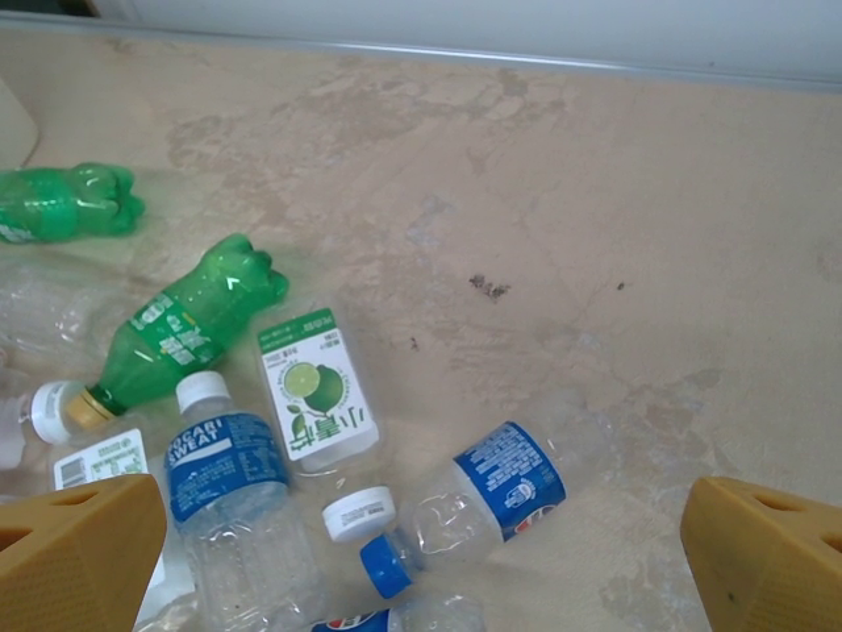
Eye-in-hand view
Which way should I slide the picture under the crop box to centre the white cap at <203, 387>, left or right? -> right
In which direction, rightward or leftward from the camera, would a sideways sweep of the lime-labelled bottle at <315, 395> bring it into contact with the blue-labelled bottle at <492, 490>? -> rightward
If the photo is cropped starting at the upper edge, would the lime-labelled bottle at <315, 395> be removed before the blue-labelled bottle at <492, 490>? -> yes
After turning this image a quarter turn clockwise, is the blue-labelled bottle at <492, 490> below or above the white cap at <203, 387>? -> below
